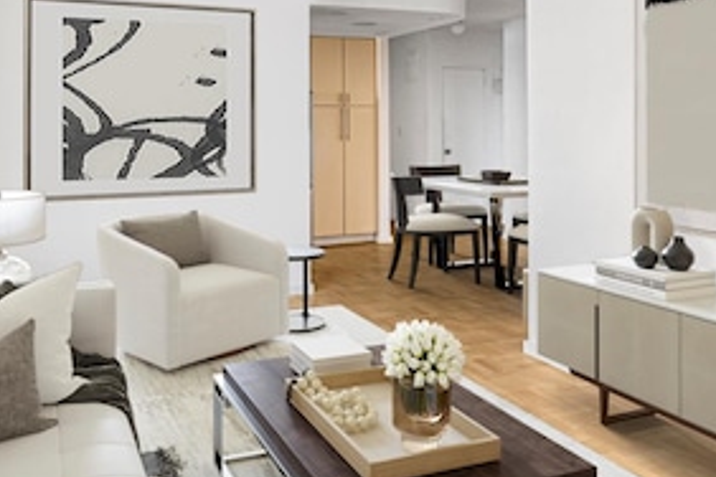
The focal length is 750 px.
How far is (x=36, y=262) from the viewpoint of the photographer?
4986 mm

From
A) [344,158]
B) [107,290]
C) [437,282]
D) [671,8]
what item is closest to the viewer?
[107,290]

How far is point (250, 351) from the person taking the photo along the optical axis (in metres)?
4.22

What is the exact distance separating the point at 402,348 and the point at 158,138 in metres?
3.71

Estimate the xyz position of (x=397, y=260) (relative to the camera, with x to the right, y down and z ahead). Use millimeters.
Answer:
(314, 161, 6504)

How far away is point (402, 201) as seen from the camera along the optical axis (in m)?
6.42

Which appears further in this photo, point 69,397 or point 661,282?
point 661,282

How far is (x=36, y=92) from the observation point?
485cm

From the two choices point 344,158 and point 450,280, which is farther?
point 344,158

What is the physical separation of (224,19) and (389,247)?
3387 millimetres

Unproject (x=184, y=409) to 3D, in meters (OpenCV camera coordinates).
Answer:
(-0.78, 0.75, 3.36)

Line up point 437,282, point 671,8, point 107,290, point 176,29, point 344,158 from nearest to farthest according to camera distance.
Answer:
point 107,290 → point 671,8 → point 176,29 → point 437,282 → point 344,158

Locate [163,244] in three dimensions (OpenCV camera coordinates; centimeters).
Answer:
(-115, 3, 432)

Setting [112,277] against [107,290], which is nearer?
[107,290]

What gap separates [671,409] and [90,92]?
400 cm

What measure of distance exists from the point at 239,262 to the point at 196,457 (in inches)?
66.7

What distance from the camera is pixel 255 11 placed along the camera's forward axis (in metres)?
5.46

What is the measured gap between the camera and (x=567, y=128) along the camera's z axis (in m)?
3.95

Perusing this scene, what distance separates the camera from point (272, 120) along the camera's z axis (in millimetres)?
5642

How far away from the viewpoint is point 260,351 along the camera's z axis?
4226 millimetres

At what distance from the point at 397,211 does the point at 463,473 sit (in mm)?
4577

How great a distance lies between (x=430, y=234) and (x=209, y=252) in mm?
2194

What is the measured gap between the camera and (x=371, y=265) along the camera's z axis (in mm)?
6942
